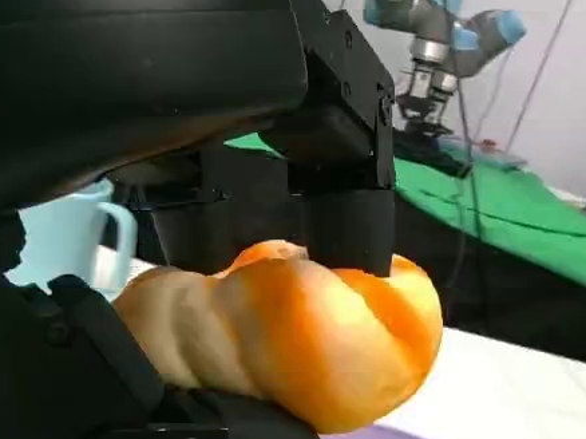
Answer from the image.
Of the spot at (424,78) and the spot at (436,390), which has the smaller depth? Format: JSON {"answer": "spot at (436,390)"}
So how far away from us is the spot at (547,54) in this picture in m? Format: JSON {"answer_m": 1.830}
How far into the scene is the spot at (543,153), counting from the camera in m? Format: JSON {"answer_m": 1.915}
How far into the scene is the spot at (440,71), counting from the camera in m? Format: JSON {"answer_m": 1.122}
